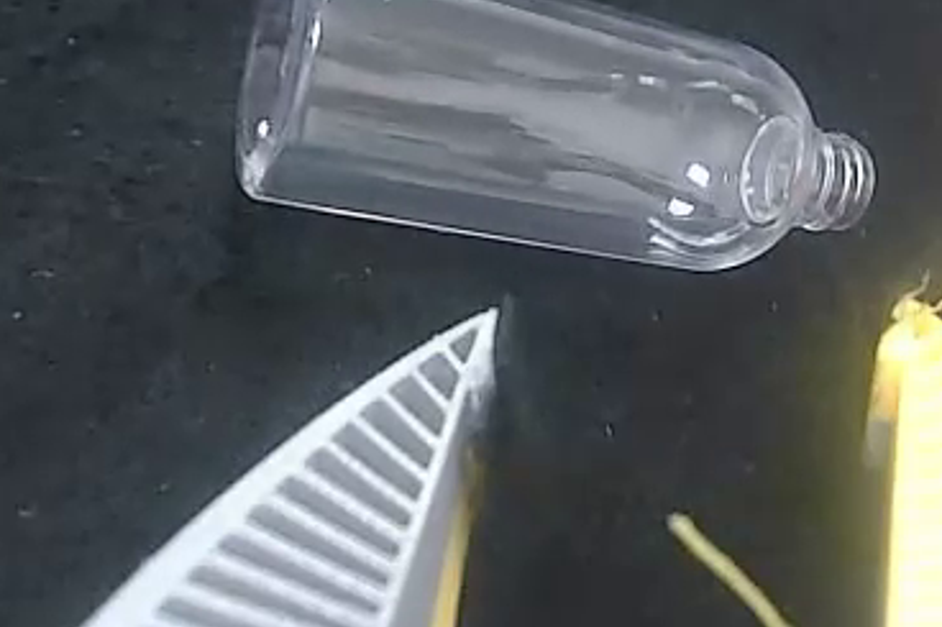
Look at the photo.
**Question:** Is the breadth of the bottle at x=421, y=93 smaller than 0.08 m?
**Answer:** Yes.

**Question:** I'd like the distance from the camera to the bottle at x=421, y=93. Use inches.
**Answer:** About 6.7 in.

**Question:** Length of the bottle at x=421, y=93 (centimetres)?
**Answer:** About 11.1 cm.

